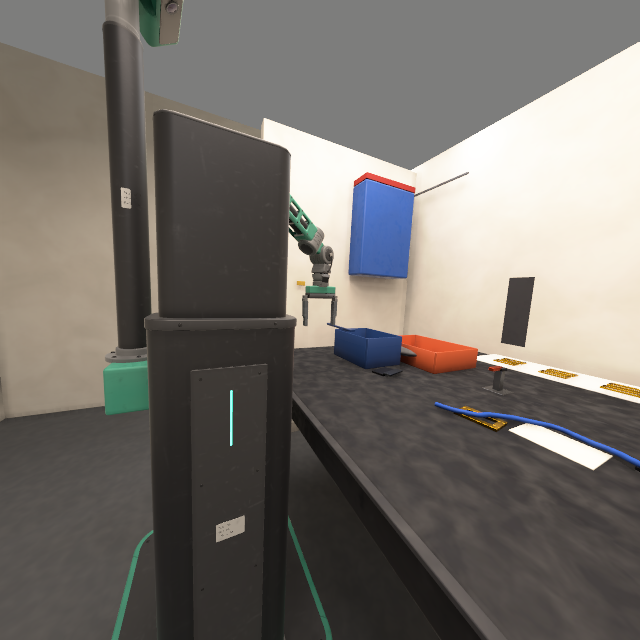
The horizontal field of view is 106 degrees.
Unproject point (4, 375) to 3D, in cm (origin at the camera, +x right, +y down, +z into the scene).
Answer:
(-233.9, 41.2, 177.8)

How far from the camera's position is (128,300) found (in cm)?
42.2

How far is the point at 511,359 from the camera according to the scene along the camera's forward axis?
3.990 feet

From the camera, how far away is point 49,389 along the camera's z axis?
189.5 cm

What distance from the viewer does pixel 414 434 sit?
0.536 meters

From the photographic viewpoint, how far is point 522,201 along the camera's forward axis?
1.357 metres

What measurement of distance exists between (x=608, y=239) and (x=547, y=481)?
128.1cm

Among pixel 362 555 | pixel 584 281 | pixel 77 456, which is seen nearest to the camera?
pixel 362 555

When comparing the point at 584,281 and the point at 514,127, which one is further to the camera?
the point at 514,127

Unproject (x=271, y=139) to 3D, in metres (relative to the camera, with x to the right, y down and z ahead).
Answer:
(-0.302, -1.126, 1.495)

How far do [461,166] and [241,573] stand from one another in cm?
227.1

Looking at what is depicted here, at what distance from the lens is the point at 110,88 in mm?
383

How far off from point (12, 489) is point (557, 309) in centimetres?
290.7

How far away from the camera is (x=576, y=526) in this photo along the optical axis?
0.332m

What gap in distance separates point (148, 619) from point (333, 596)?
0.585 m

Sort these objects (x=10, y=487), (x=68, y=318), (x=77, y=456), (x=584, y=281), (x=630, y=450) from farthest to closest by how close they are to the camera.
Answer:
(x=68, y=318)
(x=77, y=456)
(x=10, y=487)
(x=584, y=281)
(x=630, y=450)

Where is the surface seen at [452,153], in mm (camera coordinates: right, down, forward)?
(959, -1205, 1735)

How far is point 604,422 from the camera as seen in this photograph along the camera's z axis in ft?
2.078

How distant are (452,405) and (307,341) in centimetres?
118.4

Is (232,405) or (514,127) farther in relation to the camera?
(514,127)

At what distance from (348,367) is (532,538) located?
2.344ft

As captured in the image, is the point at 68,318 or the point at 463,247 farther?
the point at 68,318

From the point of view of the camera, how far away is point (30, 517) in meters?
1.069
